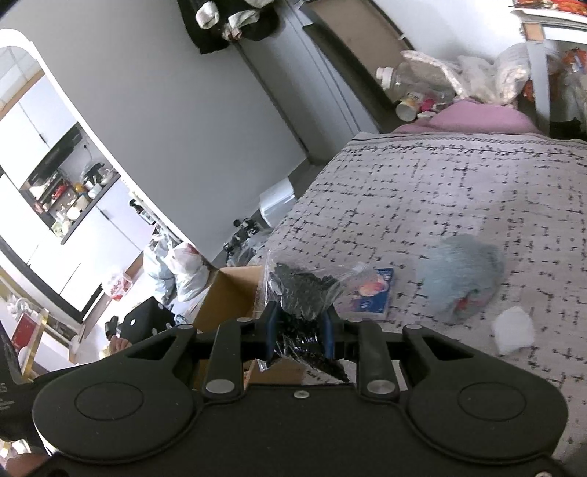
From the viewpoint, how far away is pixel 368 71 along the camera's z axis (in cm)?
63.7

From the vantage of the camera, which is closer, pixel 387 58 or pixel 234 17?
pixel 387 58

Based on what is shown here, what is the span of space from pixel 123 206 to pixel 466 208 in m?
2.49

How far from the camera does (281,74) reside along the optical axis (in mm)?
1281

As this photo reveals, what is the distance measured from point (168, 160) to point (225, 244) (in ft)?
1.70

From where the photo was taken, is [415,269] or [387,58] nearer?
[415,269]

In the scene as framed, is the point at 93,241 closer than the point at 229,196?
No

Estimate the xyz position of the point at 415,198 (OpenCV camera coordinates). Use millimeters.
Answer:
(192, -74, 432)

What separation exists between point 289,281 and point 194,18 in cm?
137.0

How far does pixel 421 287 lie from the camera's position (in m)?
0.33

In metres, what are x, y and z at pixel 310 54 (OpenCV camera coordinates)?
(0.045, -0.877, 1.067)

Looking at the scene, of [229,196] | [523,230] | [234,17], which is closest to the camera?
[523,230]

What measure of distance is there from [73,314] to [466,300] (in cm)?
336.1

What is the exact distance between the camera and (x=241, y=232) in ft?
4.69

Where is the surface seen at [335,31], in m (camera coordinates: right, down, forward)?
(0.095, -0.585, 0.591)

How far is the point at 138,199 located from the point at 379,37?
4.730ft

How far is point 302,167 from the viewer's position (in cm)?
172.2

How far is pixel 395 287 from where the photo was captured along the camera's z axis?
350 millimetres

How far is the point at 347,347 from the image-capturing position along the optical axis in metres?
0.09

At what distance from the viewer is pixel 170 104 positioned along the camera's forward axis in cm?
111.6

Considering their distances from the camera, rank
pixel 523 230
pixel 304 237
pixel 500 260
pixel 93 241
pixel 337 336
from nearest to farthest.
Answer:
1. pixel 337 336
2. pixel 500 260
3. pixel 523 230
4. pixel 304 237
5. pixel 93 241

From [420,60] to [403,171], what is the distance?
34.5cm

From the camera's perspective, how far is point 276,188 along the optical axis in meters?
1.48
